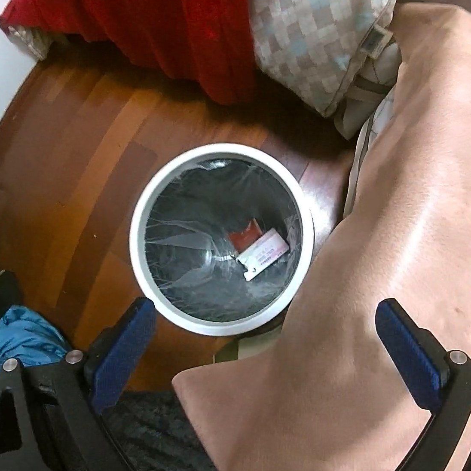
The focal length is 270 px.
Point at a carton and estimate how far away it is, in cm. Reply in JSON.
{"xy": [265, 255], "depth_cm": 53.6}
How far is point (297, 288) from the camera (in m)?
0.30
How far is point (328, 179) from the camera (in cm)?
60.8
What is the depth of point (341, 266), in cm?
19.3
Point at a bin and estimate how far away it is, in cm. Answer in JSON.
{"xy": [220, 240], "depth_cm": 58.2}
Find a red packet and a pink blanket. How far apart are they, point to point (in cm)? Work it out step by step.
Red packet: at (244, 236), depth ≈ 56.8 cm
Pink blanket: at (439, 190), depth ≈ 14.6 cm
Offset across the image ≈ 16.7 cm
Depth offset = 56.8 - 14.6 = 42.2 cm
Total distance = sqrt(offset across the image^2 + depth offset^2) = sqrt(16.7^2 + 42.2^2) = 45.4 cm
